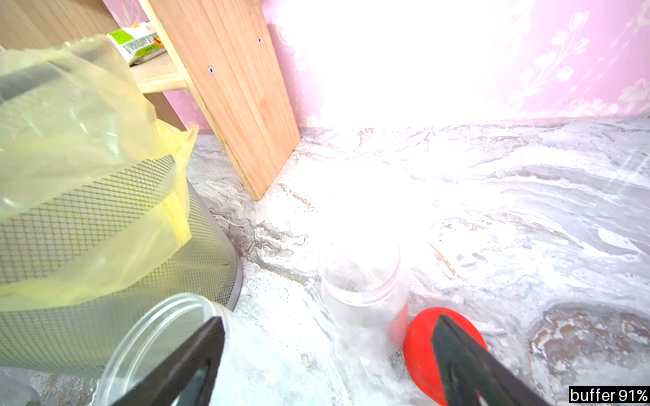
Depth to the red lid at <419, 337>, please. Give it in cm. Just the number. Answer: 21.0
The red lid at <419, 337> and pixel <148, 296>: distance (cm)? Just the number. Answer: 24.6
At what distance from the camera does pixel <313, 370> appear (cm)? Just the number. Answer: 23.6
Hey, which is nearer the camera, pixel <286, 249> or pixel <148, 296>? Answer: pixel <148, 296>
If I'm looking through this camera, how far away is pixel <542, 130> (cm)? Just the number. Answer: 40.1
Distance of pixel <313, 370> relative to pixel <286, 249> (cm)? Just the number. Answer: 15.2
